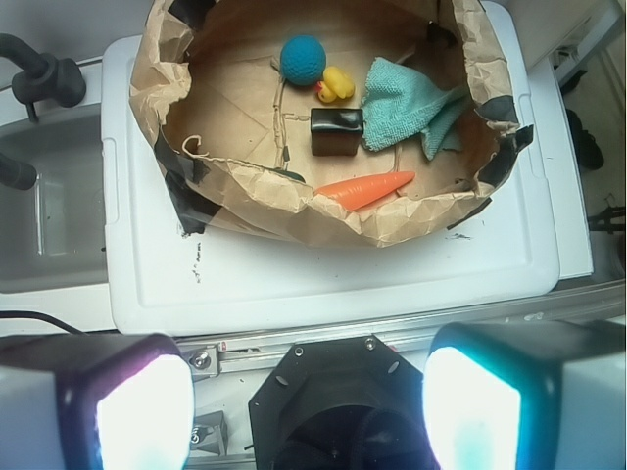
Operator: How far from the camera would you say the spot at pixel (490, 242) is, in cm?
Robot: Roughly 32.0 centimeters
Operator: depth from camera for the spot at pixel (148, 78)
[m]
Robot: Roughly 0.221 meters
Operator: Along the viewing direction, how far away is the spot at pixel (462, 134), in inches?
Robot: Roughly 11.8 inches
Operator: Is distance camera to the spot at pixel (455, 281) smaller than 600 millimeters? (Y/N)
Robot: Y
